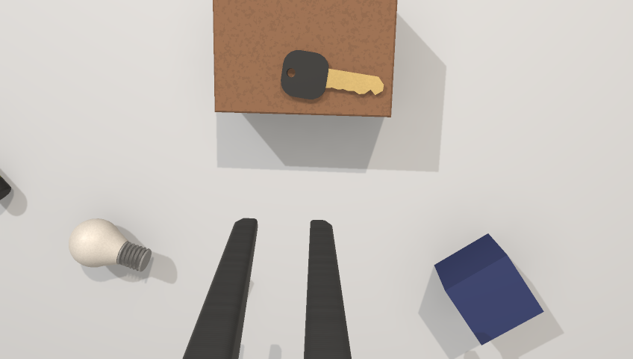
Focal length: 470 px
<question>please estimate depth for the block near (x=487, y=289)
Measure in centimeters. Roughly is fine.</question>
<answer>23 centimeters.</answer>
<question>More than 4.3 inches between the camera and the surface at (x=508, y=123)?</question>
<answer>Yep.</answer>
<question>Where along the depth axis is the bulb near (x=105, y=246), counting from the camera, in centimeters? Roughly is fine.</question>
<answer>26 centimeters.</answer>
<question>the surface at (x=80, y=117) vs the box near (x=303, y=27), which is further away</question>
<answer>The surface at (x=80, y=117).</answer>
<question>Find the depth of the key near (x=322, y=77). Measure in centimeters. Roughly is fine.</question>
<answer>21 centimeters.</answer>
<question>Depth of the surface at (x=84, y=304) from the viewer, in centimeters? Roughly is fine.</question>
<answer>29 centimeters.</answer>
